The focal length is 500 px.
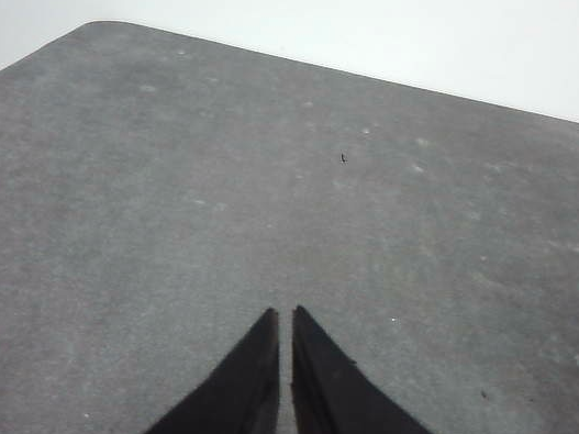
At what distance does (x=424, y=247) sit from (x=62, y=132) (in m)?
0.306

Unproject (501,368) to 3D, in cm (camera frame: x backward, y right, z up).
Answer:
(-29.5, 12.3, -8.8)

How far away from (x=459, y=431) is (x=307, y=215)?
183mm

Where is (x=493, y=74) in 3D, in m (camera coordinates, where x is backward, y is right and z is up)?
(-0.695, 0.285, 0.199)

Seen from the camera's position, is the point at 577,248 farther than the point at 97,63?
No

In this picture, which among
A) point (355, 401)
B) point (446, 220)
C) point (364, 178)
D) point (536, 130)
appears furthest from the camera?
point (536, 130)

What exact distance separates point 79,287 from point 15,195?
0.100 m

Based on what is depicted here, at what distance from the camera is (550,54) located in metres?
0.674

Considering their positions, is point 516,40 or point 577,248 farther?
point 516,40

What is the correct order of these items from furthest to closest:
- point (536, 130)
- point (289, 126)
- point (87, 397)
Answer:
point (536, 130), point (289, 126), point (87, 397)

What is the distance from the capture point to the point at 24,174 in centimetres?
35.3

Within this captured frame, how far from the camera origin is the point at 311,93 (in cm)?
60.9

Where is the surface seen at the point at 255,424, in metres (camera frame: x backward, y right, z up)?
(-0.087, -0.006, -0.036)

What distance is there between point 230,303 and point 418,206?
21.1 cm

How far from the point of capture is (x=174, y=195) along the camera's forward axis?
371 millimetres

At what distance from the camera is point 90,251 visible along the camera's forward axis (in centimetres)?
30.4

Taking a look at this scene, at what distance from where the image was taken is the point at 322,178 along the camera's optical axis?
437 millimetres

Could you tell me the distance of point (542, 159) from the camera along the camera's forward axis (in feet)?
1.901

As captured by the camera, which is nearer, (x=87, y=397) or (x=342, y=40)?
(x=87, y=397)

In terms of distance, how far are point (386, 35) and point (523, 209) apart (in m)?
0.326

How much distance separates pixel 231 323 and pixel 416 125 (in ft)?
1.308

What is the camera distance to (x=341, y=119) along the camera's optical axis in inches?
22.01

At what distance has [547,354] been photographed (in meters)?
0.312
